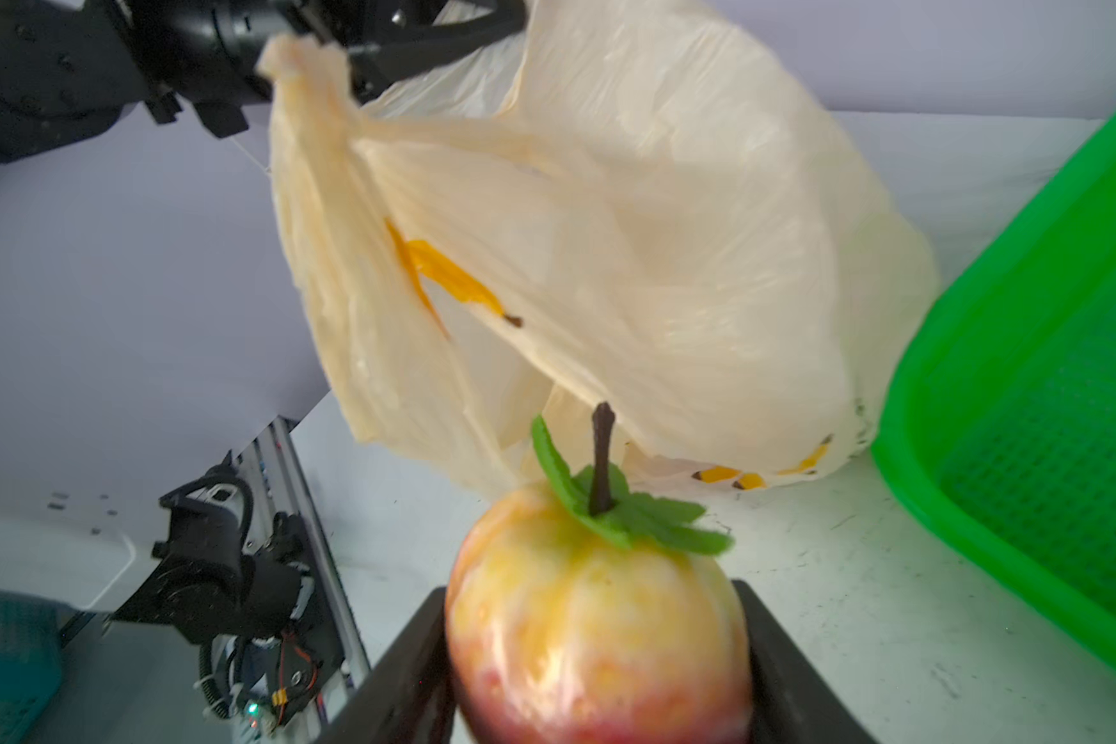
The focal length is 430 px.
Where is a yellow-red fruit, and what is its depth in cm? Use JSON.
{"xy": [599, 636], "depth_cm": 6.5}
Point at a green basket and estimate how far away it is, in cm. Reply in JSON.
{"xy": [1043, 442], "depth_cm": 25.3}
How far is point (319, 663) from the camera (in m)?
0.384
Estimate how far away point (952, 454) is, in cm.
26.5
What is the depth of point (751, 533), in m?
0.298
